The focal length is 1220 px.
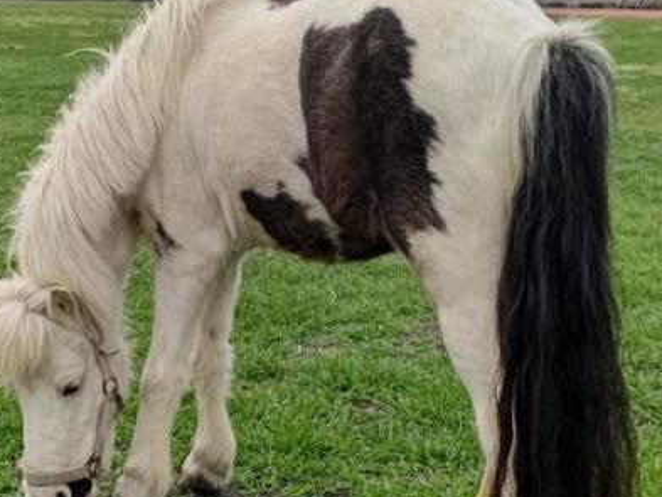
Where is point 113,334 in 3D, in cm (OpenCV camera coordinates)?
(-60, 24, 336)

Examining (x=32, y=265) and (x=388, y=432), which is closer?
(x=32, y=265)

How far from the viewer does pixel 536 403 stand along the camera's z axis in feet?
8.89

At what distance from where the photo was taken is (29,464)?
131 inches

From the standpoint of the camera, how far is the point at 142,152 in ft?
10.7

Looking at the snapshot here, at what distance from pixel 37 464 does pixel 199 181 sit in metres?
0.88

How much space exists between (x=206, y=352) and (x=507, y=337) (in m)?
1.23

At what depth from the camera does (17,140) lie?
33.2 feet

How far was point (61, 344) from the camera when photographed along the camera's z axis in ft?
10.6

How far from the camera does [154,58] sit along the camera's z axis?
3302 mm

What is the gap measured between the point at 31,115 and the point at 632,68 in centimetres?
911

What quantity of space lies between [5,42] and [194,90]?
733 inches

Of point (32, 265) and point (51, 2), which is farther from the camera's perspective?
point (51, 2)

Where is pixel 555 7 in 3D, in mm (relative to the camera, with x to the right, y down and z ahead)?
(7455, -8036, 40682)

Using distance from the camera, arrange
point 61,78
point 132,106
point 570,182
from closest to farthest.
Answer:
point 570,182
point 132,106
point 61,78

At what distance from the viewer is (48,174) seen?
3407 millimetres

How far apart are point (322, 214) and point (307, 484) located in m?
1.02

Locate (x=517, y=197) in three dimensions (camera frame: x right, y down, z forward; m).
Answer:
(0.41, -0.11, 2.73)

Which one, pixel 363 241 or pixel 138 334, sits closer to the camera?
pixel 363 241

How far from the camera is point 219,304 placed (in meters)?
3.67

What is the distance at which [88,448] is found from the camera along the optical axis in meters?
3.34

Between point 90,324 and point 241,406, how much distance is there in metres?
1.16

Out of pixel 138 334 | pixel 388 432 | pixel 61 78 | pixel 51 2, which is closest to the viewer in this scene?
pixel 388 432
